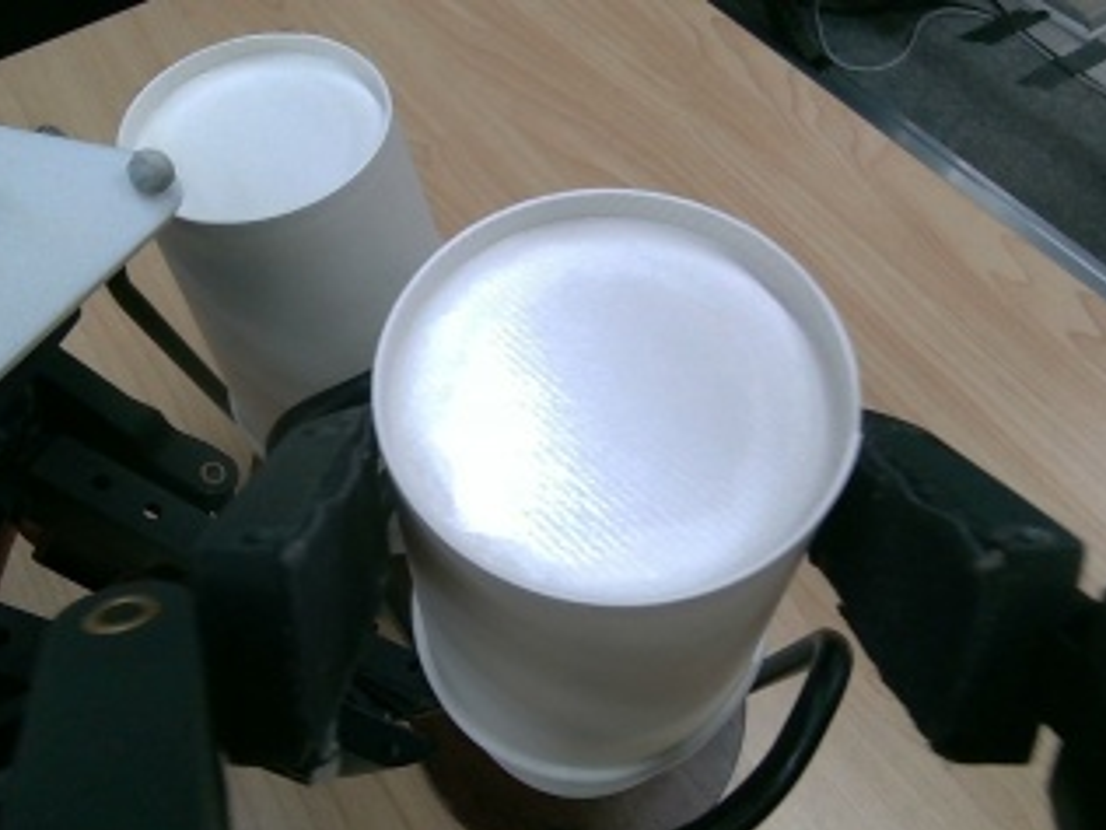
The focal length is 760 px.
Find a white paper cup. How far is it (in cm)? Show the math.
Location: (617, 376)
Edge pixels: (376, 382), (788, 574)
Size in the image = √((788 − 376)² + (574 − 382)²) = 455 px
True size ≈ 5.0 cm
Depth = focal length × true size / size in the image = 760 × 5.0 / 455 = 8.4 cm
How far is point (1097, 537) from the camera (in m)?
0.274
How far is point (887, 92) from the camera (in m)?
1.343
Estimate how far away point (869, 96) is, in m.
1.340
